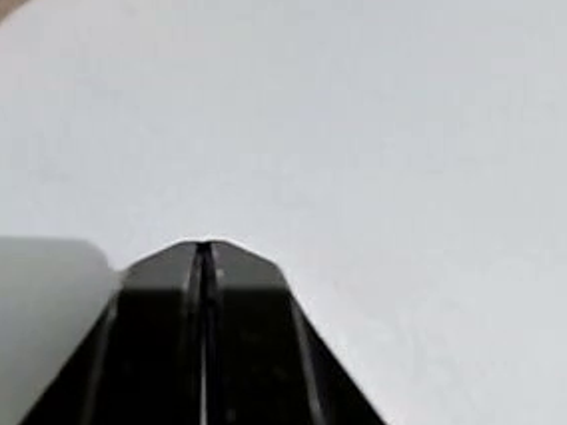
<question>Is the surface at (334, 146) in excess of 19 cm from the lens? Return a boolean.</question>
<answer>False</answer>
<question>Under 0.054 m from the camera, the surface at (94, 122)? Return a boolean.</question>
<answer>False</answer>
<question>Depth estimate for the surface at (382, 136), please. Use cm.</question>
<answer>Around 11.4 cm.</answer>
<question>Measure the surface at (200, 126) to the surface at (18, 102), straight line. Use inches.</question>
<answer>Around 1.2 in.</answer>
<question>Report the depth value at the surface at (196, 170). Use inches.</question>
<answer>Around 4.0 in.</answer>
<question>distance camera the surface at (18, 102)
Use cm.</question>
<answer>Around 9.5 cm.</answer>
